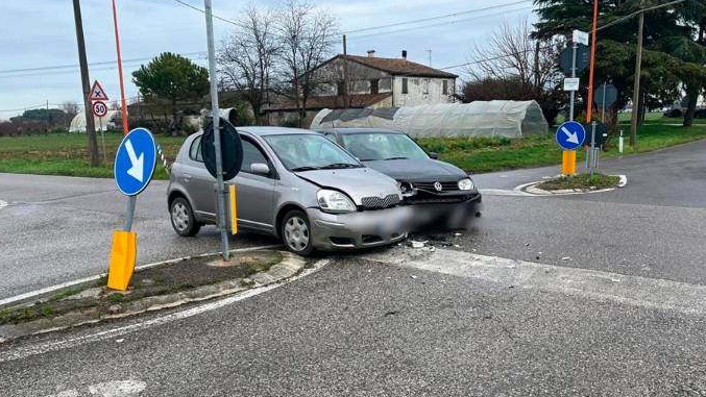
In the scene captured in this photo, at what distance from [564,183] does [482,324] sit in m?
10.4

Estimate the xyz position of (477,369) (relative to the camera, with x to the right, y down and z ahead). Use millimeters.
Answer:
(811, 1119, 3791)

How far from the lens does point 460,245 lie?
7568mm

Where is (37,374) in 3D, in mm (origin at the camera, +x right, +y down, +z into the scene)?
(-2142, 1194, 3857)

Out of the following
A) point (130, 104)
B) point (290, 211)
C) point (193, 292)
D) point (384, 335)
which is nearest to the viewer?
point (384, 335)

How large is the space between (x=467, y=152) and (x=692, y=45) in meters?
24.1

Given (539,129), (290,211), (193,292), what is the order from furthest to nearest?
1. (539,129)
2. (290,211)
3. (193,292)

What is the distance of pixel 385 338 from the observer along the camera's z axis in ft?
14.3

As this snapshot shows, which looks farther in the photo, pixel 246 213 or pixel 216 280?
pixel 246 213

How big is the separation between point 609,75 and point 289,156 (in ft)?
121

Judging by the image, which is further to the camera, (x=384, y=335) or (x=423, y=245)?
(x=423, y=245)

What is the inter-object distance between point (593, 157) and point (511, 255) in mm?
9422

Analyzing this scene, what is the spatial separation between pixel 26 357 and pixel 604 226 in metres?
7.77

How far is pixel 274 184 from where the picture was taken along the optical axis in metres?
7.18

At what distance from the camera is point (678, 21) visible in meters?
42.3

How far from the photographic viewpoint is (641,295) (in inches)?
210

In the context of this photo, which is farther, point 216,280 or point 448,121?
point 448,121

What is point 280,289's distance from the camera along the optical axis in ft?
18.8

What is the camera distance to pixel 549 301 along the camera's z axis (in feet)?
17.0

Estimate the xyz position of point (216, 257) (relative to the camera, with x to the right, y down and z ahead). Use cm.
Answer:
(-160, 69, 668)

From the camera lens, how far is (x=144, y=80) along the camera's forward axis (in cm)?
6540

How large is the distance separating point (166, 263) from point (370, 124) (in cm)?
3429

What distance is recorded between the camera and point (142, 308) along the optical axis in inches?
200
